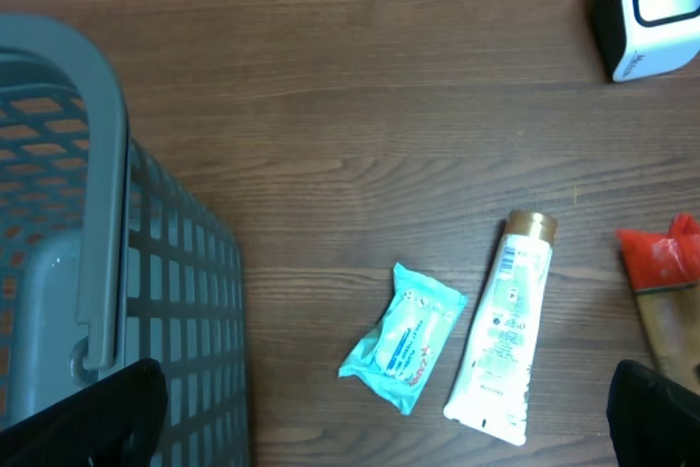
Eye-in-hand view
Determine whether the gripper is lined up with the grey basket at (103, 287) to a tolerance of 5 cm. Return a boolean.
False
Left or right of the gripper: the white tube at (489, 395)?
Right
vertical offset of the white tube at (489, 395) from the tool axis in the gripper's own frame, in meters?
0.232 m down
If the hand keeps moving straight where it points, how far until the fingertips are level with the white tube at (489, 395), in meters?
0.213 m
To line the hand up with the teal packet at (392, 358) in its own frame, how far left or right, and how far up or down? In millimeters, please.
11 mm right and 209 mm down
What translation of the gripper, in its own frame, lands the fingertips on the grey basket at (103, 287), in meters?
0.111 m left, 0.021 m down and 0.071 m forward
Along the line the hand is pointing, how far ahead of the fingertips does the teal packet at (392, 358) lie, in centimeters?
23.6 cm
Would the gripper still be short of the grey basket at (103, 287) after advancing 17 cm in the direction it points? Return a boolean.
False
